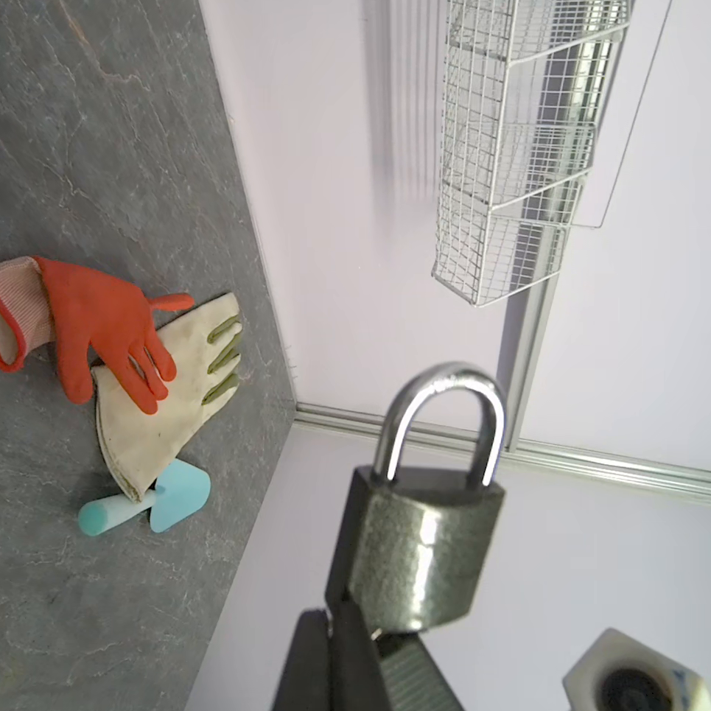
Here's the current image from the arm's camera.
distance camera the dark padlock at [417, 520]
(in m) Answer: 0.097
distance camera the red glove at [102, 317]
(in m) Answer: 0.381
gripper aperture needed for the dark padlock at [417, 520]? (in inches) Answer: 1.3
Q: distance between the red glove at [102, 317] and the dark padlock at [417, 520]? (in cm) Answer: 34.4
